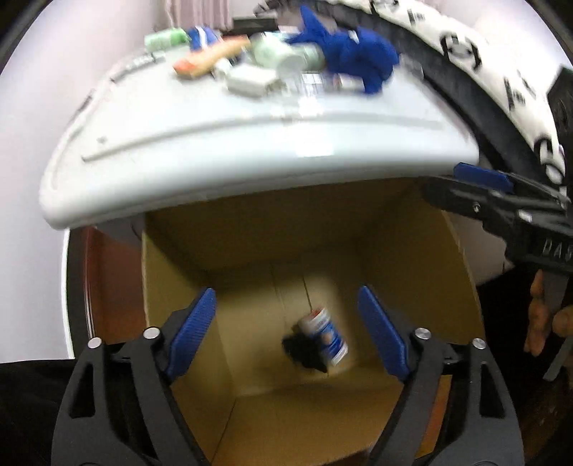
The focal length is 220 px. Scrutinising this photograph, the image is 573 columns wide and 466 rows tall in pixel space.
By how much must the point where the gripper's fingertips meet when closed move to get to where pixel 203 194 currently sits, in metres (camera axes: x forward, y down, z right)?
(0.037, -0.066, -0.068)

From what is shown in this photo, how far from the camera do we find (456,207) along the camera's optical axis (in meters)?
0.093

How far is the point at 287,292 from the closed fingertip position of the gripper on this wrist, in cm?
34.5

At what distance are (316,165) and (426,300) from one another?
0.938 ft

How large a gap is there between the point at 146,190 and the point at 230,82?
0.159m

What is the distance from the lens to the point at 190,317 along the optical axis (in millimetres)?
81

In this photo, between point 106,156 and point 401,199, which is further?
point 401,199

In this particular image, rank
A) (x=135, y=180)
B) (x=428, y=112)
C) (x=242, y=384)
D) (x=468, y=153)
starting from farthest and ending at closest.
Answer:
(x=242, y=384), (x=428, y=112), (x=468, y=153), (x=135, y=180)

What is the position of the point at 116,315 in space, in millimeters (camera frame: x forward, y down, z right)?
(473, 248, -512)

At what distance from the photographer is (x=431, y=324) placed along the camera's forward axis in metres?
0.281

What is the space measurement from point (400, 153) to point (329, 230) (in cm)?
22.2

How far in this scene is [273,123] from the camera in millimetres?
197

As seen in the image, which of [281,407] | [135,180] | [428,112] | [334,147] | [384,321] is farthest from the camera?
[281,407]

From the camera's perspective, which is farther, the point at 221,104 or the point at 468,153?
the point at 468,153

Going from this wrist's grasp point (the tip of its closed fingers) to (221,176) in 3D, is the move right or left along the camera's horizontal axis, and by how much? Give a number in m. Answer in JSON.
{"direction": "left", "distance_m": 0.052}

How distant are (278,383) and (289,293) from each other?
20.2 cm

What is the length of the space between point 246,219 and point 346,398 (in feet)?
1.061

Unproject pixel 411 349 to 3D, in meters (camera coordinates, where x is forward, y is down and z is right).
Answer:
(0.063, 0.043, 0.045)

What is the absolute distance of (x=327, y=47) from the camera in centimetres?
22.7

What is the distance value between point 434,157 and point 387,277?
0.878 feet

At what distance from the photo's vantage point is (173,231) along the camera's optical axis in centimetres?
25.8

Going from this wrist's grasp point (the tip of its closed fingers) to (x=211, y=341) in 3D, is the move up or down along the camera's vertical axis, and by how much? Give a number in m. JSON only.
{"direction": "down", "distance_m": 0.156}

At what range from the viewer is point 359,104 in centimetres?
23.3

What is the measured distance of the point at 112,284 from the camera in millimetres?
506

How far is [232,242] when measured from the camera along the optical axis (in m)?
0.343

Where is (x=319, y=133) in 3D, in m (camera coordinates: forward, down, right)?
(0.196, -0.095, 0.030)

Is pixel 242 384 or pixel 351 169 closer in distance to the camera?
pixel 351 169
